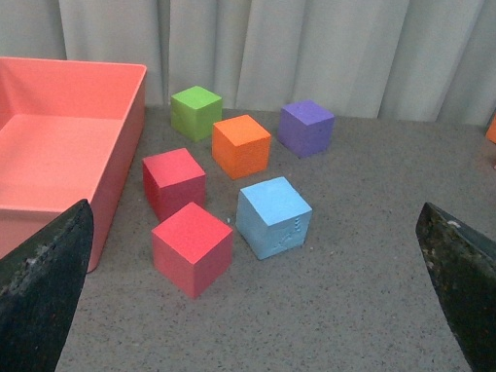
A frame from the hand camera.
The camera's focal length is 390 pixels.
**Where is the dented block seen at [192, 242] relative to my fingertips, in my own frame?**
0.033 metres to the left, 0.203 metres down and 0.198 metres forward in the hand's frame.

